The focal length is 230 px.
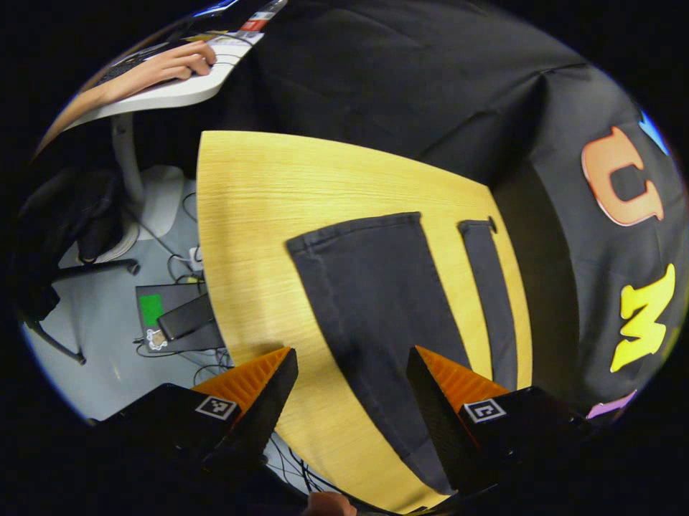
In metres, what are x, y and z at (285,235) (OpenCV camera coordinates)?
(-0.050, -0.021, 0.186)

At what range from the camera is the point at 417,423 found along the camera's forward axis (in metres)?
0.19

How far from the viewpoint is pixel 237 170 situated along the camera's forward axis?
17.8cm

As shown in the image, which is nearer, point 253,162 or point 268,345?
point 268,345

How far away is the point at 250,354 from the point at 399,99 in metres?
0.75

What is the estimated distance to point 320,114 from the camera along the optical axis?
59.4cm

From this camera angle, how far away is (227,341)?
0.443ft

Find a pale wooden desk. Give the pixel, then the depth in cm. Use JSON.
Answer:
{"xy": [260, 215], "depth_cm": 17.9}

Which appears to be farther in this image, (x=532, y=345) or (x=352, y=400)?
(x=532, y=345)

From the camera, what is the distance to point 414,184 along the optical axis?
32.9 cm

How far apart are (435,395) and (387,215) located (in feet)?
0.72

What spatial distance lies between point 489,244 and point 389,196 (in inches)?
11.19

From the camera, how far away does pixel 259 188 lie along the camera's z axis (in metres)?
0.19

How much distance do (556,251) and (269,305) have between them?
69.9cm

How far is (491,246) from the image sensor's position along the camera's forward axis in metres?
0.41

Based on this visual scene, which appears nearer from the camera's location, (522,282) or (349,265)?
(349,265)

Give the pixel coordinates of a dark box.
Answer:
[179, 322]

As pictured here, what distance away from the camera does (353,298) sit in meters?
0.20

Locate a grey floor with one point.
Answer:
(103,351)

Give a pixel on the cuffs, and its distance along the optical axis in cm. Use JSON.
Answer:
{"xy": [354, 229], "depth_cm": 22.3}

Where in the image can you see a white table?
[169,93]

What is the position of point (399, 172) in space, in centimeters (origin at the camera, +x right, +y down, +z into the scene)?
(8.1, -14.8, 31.7)
